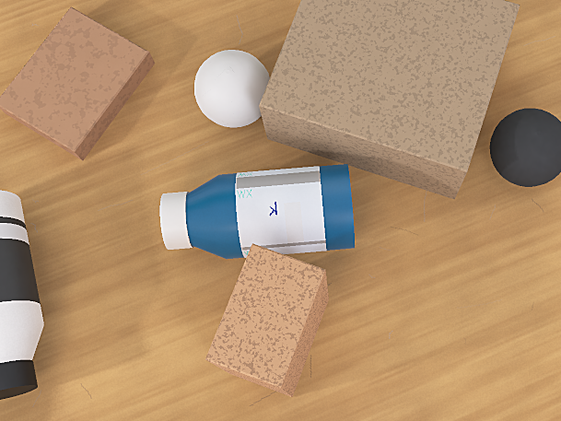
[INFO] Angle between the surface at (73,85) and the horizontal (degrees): 0
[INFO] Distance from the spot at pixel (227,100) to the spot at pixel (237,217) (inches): 3
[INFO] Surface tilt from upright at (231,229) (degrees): 56
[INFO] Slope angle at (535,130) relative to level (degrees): 7
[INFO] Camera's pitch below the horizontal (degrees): 73
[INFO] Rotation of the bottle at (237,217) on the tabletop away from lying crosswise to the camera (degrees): 4
